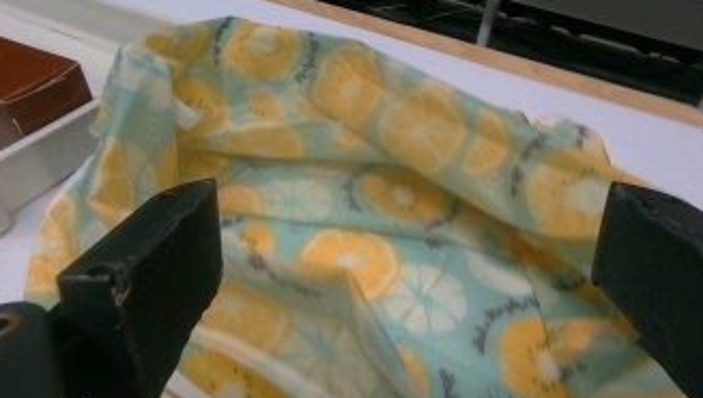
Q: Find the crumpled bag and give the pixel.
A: x=379, y=239
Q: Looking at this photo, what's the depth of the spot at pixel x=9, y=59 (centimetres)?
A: 25.8
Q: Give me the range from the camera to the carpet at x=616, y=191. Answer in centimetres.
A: No carpet visible.
